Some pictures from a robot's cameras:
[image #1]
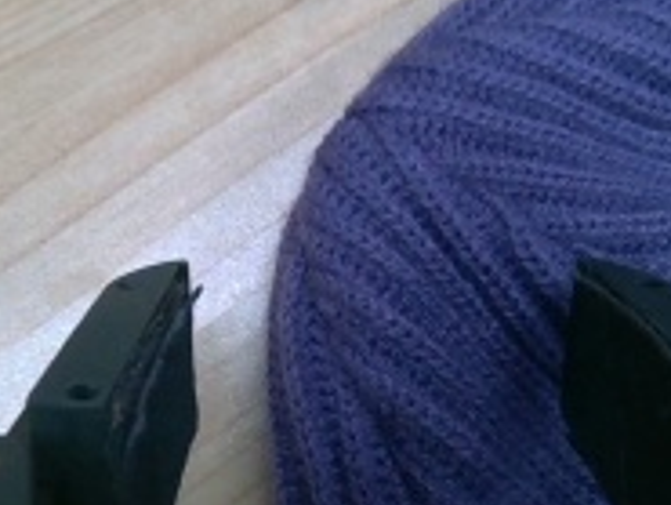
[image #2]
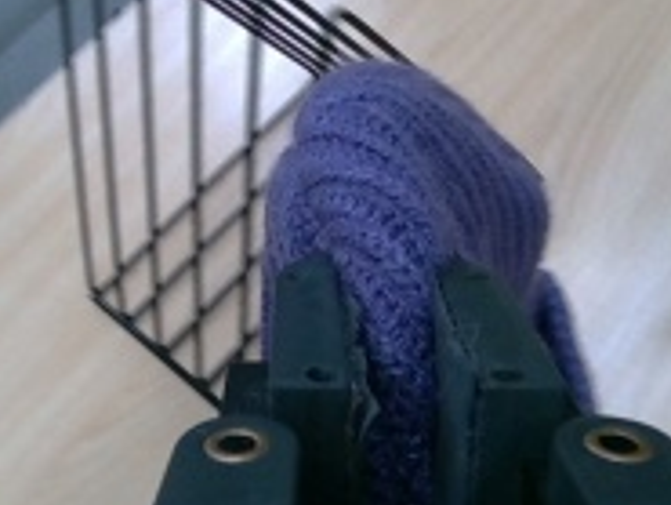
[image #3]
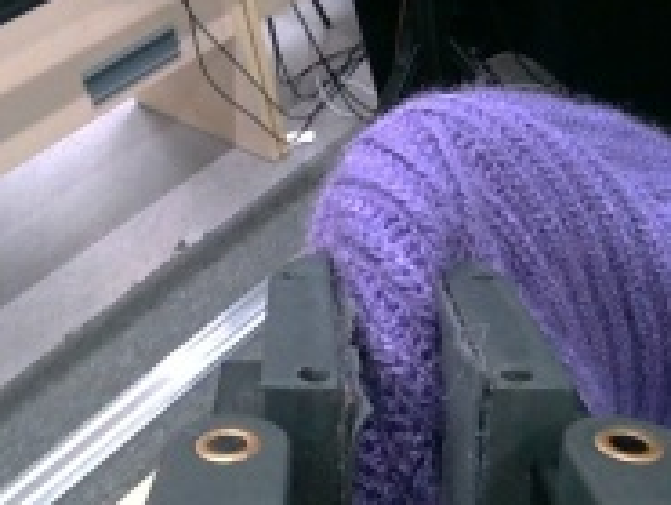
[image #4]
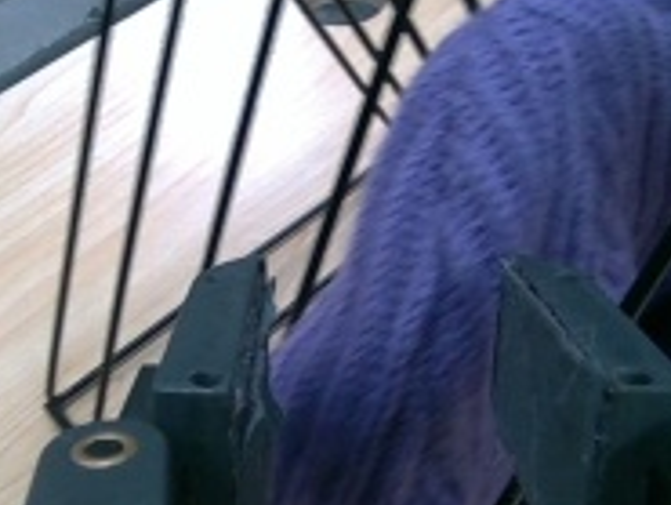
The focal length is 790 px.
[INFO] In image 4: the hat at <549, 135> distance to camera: 4.8 inches
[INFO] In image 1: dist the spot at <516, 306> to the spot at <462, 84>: 1.4 inches
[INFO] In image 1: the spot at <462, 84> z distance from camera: 4.7 inches
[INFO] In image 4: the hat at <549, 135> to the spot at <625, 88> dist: 0.9 inches
